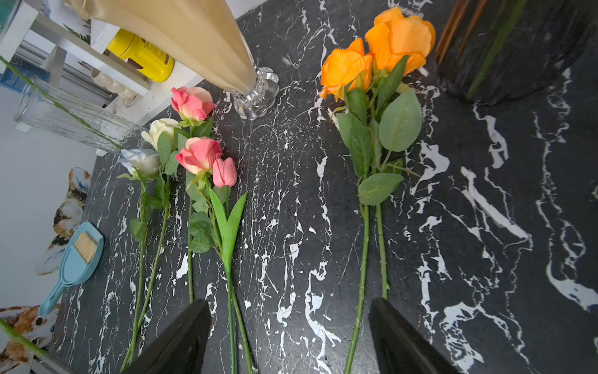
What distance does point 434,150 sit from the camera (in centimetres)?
22.8

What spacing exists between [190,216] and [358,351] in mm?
320

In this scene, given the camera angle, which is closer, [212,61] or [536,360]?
[536,360]

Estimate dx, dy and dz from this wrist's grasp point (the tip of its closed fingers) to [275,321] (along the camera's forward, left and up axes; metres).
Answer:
(0.175, 0.020, -0.108)

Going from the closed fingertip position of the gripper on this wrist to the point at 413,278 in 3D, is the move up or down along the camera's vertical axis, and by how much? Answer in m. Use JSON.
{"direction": "down", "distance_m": 0.034}

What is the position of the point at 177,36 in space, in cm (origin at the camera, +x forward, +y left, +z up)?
(22.3, 12.0, 15.2)

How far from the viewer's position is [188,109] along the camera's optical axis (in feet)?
1.321

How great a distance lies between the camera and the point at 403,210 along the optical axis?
0.229 m

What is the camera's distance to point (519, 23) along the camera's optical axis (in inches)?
5.71

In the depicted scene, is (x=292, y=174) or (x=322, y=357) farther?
(x=292, y=174)

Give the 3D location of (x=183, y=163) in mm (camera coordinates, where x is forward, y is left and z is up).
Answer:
(363, 185, 43)

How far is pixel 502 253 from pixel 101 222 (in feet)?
2.534

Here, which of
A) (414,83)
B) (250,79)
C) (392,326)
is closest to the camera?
(392,326)

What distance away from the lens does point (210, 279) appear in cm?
33.7

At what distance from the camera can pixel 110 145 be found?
446 millimetres

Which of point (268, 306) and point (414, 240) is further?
point (268, 306)

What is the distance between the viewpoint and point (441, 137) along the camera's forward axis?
0.227 meters

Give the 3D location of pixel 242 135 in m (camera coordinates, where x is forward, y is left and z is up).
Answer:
(0.375, 0.085, 0.090)

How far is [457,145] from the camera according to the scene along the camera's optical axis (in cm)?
21.8

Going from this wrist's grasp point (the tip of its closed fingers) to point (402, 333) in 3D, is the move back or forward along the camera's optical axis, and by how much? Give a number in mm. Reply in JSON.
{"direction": "back", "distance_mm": 20}

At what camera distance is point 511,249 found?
183 mm

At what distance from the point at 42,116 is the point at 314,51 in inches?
18.55

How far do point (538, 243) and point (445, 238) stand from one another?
0.064m

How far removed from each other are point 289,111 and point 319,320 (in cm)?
27.7

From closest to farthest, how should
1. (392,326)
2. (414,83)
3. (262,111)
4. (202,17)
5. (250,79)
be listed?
(392,326), (202,17), (414,83), (250,79), (262,111)

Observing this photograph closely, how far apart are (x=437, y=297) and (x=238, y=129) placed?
1.173ft

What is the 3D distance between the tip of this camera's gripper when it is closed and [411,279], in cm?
17.3
